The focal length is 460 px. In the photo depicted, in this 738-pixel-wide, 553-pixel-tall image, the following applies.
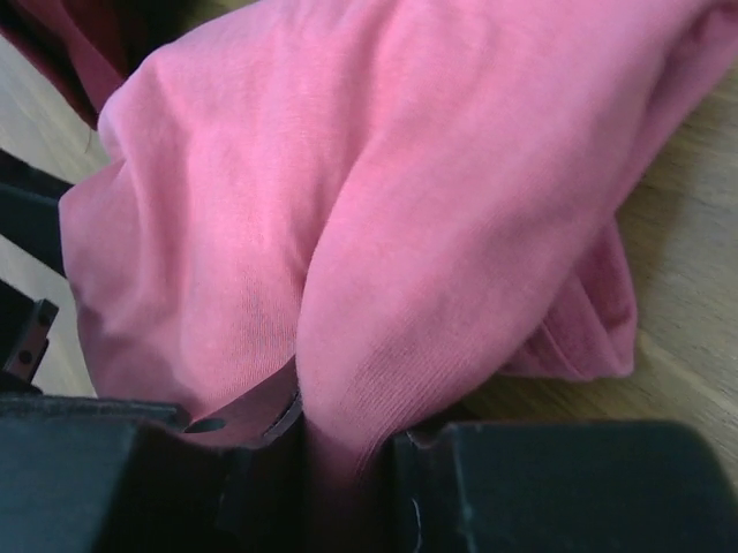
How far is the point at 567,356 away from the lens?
10.4 cm

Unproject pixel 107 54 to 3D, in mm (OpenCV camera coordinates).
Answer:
(-128, -109, 218)

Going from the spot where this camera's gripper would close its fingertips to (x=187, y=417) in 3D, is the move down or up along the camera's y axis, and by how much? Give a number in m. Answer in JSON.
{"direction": "down", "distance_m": 0.025}

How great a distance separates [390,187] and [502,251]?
0.03 meters

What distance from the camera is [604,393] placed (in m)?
0.11

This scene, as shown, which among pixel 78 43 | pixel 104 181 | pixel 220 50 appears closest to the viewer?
pixel 220 50

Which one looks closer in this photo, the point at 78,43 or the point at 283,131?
the point at 283,131

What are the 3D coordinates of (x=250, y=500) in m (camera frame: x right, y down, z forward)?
(-0.014, 0.026, 0.054)

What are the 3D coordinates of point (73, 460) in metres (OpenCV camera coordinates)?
(-0.021, 0.013, 0.032)

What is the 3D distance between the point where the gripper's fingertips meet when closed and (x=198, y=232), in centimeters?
6.3

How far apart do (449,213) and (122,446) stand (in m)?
0.07

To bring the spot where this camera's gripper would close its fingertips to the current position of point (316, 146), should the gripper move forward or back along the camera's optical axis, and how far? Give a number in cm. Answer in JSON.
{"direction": "back", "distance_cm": 2.5}

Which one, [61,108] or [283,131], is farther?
[61,108]

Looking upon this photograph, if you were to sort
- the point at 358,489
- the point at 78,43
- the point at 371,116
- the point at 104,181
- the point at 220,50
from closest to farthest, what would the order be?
the point at 358,489, the point at 371,116, the point at 220,50, the point at 104,181, the point at 78,43

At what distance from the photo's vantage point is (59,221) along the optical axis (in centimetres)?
18.4

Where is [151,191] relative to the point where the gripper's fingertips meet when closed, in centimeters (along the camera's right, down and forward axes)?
(-7.1, -5.0, 0.7)

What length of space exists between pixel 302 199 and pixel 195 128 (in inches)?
2.14

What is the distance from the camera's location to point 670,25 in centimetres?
8.8

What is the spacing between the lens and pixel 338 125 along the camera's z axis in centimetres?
12.3

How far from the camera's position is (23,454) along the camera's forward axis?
3.2 cm

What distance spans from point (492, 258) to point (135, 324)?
0.14 m

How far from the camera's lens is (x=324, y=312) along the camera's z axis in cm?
9.4

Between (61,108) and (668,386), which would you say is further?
(61,108)

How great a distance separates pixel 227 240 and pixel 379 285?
7.1 centimetres

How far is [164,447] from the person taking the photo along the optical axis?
0.112 feet

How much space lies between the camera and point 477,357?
0.08 metres
